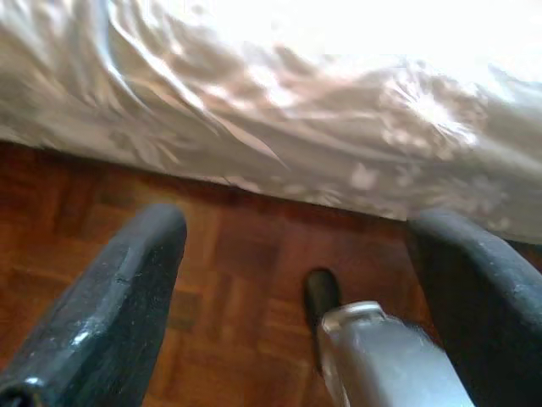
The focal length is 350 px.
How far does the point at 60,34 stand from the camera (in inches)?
10.59

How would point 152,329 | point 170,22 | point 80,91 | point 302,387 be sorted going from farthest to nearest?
1. point 302,387
2. point 80,91
3. point 170,22
4. point 152,329

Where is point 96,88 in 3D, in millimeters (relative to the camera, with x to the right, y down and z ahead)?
(-153, -101, 299)

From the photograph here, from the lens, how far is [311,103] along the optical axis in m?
0.28

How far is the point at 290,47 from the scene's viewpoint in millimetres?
265

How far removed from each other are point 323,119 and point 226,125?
9.0cm

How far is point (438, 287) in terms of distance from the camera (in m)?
0.09

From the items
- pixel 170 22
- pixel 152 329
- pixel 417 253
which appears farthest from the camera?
pixel 170 22

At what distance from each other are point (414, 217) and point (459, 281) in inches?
1.08

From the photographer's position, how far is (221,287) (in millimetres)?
659

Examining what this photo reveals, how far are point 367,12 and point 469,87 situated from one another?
4.04 inches

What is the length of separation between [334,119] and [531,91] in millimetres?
160

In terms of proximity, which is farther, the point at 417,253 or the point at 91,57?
the point at 91,57

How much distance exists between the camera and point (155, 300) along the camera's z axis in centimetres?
7.5

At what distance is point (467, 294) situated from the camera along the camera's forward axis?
0.07 m

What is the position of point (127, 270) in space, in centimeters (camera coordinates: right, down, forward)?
(-2.7, 1.3, 6.4)

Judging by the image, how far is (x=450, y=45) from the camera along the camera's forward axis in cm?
26.6

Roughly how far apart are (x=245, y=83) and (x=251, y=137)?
6.0 cm

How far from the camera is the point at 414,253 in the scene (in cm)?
9.9

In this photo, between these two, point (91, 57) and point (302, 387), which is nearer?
point (91, 57)

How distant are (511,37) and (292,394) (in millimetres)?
636

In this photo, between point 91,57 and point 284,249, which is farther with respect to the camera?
point 284,249

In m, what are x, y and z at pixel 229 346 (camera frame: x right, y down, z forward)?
(-0.078, 0.275, 0.646)
